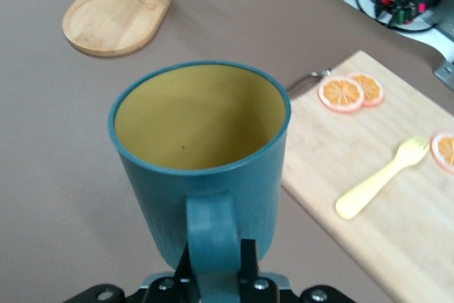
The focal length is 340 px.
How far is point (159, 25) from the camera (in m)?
0.52
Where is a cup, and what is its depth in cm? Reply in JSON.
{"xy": [198, 130], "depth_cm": 19.9}
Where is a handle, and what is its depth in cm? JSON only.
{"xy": [351, 202], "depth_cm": 36.3}
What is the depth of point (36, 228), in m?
0.35
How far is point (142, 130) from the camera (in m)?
0.17
